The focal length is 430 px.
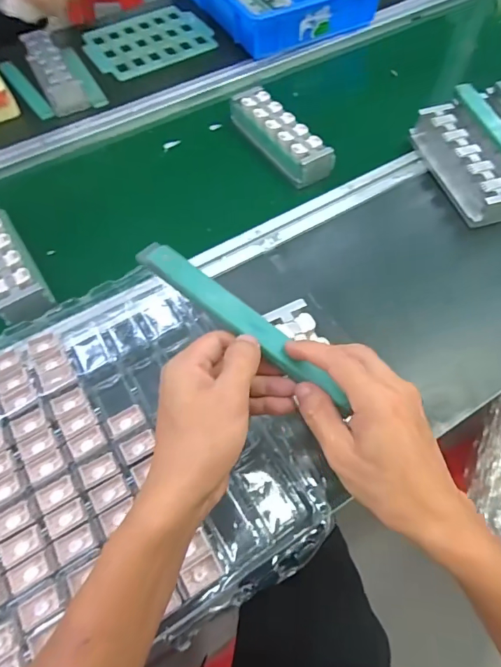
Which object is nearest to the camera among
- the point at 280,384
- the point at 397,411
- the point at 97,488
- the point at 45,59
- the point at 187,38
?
the point at 397,411

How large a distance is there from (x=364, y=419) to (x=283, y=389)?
0.234 feet

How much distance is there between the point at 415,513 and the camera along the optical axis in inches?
10.43

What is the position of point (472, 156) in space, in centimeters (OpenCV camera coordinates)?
(29.8, -23.7, 58.0)

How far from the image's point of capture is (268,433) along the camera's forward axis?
0.419 m

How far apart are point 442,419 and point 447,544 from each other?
21.4 cm

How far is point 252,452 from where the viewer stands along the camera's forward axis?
43.1 centimetres

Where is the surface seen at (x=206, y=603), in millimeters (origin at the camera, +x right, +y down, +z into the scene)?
(-36, 219, 350)

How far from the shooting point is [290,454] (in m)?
0.411

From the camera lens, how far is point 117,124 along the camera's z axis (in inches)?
27.95

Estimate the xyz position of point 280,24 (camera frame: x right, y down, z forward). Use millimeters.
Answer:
(53, -539, 752)

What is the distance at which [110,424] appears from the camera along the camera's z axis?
1.436 ft

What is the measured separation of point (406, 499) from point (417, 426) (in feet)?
0.149

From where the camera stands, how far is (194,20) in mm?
848

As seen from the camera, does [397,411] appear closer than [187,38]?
Yes

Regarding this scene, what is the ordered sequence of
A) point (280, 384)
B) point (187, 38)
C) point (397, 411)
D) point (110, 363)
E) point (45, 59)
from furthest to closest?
point (187, 38)
point (45, 59)
point (110, 363)
point (280, 384)
point (397, 411)

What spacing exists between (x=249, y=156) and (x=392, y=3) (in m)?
0.566

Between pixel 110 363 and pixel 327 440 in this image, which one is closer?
pixel 327 440

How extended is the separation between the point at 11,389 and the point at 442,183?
2.004ft

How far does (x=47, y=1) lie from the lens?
659 mm

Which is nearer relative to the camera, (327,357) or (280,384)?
(327,357)

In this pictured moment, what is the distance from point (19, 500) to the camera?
40.5 centimetres

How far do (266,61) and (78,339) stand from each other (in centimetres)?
61.7
